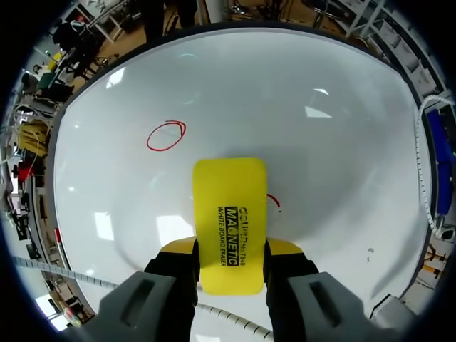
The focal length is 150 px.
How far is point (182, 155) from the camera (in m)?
0.13
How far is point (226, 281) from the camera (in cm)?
8.6
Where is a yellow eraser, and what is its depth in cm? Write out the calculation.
Location: (230, 185)
Endpoints: (195, 226), (266, 226)
Size in the image = 266 - 195 = 71 px
Actual size ≈ 4.4 cm
Depth = focal length × actual size / size in the image = 150 × 4.4 / 71 = 9.3 cm
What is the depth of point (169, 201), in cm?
12.8
